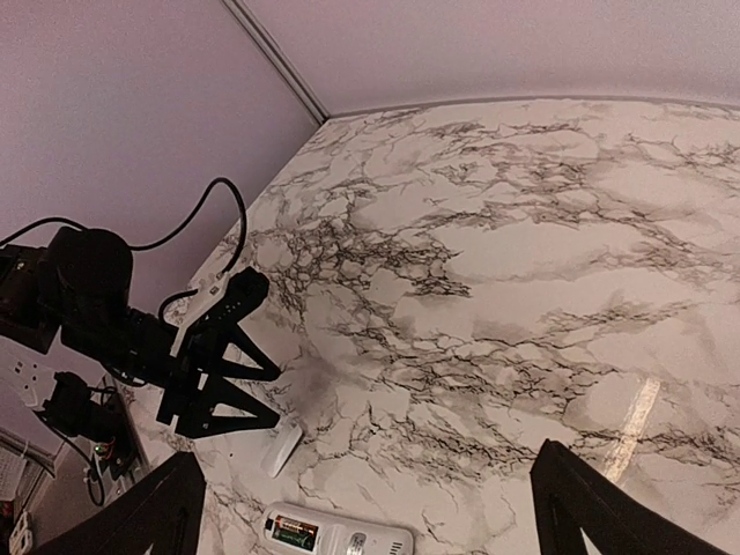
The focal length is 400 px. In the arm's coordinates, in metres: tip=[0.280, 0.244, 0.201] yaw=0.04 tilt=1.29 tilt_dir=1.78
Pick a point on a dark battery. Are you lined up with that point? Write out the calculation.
Dark battery: at (294, 532)
Going straight down, the gripper lands at: (515, 530)
Gap right in the image ≈ -0.171 m
Gap up in the image ≈ 0.016 m
Image right, in the arm's axes = (cos(yaw), sin(yaw)) = (cos(0.04), sin(0.04)) = (0.999, 0.040)
Image up, in the arm's axes = (-sin(yaw), cos(yaw)) = (-0.040, 0.999)
Move = gap right * image right + gap up * image up = -0.171 * (0.999, 0.040) + 0.016 * (-0.040, 0.999) = (-0.171, 0.009) m
Goal = tip + move = (0.280, 0.244) + (-0.171, 0.009) = (0.109, 0.253) m
Length of the move = sqrt((-0.171)^2 + 0.009^2) = 0.171 m
Lined up (within 0.02 m)? 0.171 >= 0.02, so no
